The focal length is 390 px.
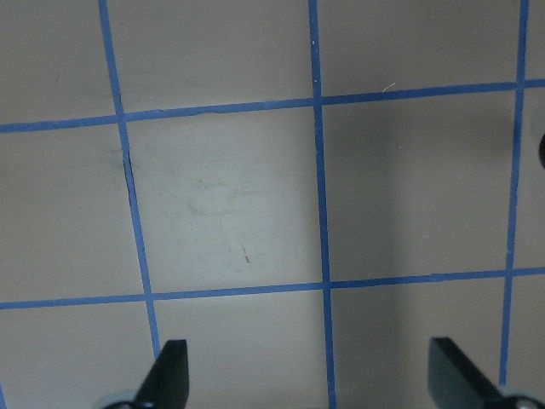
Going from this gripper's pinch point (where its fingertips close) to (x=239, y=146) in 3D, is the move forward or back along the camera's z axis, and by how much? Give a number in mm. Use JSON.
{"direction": "forward", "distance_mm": 327}

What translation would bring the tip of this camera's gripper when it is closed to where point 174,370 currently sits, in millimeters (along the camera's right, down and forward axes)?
(-45, -4, -32)

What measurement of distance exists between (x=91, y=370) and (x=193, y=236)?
0.824 feet

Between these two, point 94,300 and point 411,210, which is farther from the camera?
point 94,300

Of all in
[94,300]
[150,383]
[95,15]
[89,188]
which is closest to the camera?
[150,383]

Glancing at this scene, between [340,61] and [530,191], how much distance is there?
0.948ft

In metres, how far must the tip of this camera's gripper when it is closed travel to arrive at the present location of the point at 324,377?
0.441

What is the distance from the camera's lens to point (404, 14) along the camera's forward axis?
452mm

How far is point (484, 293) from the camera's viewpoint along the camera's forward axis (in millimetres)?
526

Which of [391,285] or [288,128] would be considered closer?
[288,128]

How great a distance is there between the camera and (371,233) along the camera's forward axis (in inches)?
20.09

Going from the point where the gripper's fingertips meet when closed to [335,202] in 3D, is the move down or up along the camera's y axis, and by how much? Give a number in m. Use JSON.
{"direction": "up", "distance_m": 0.062}

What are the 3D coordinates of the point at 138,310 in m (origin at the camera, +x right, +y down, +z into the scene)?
(-0.185, 0.142, 0.537)

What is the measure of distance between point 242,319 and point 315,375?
133 millimetres

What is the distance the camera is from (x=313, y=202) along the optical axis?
19.77 inches

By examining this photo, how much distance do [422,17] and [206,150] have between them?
29.6 cm

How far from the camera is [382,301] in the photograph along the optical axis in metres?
0.530

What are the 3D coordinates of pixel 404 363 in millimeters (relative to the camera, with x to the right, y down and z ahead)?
(182, 219, 550)

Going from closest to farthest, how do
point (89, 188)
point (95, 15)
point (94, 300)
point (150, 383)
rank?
point (150, 383) < point (95, 15) < point (89, 188) < point (94, 300)

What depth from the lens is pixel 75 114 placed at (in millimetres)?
481

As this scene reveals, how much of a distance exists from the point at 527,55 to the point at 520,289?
295mm

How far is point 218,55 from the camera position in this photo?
46.4 cm

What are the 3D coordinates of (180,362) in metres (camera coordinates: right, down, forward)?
(-0.032, 0.054, 0.136)

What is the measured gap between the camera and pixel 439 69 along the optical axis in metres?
0.465

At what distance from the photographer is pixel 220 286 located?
0.529 m

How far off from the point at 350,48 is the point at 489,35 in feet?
0.527

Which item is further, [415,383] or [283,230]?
[415,383]
